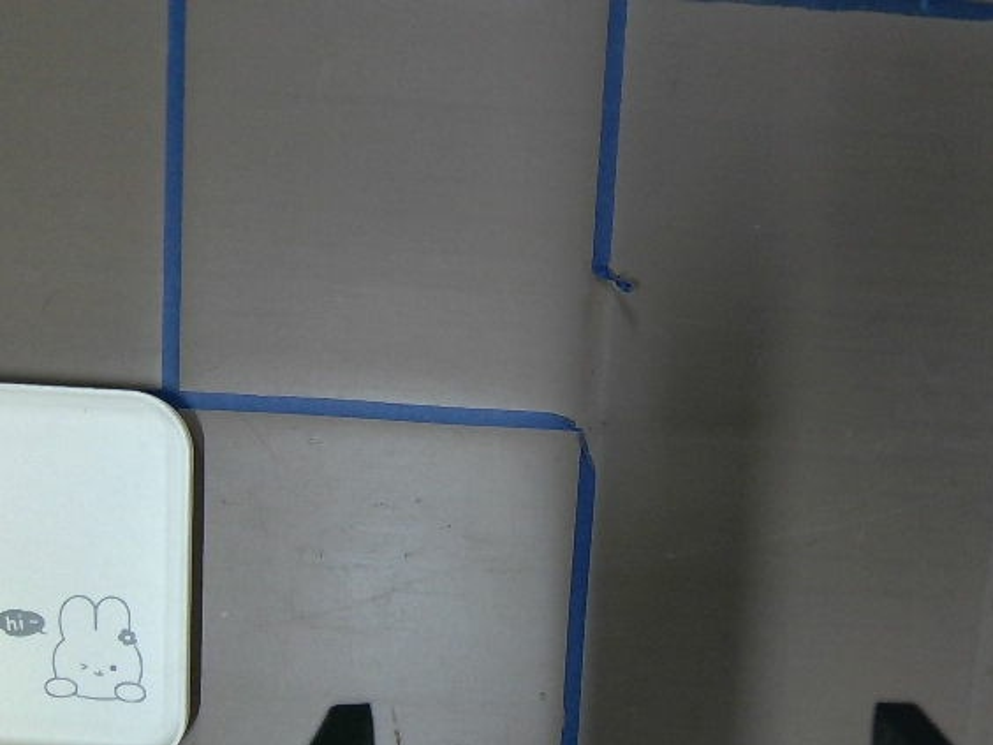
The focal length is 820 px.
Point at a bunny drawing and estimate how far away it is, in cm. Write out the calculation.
Pixel: (95, 659)
Edge pixels: (94, 697), (101, 599)
Size in pixels = sqrt((101 - 94)**2 + (697 - 599)**2) = 98 px
Actual size ~ 6.0 cm
Distance from the camera = focal length * actual size / size in pixels = 820 * 6.0 / 98 = 50.2 cm
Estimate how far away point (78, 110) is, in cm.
45.2
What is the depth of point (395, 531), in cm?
47.6
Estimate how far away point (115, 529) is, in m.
0.47
